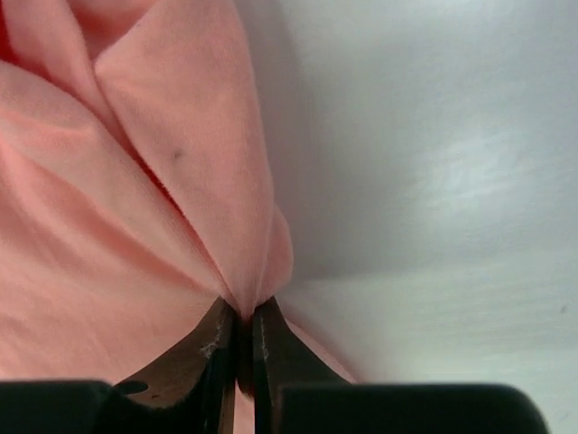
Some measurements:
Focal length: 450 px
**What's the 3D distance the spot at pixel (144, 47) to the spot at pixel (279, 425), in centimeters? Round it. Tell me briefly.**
Estimated: 11 cm.

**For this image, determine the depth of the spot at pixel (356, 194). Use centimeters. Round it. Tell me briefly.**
That's 14 cm.

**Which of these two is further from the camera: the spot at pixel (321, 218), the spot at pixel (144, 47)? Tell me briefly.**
That's the spot at pixel (321, 218).

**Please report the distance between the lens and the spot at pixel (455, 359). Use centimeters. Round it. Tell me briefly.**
I'd say 16 cm.

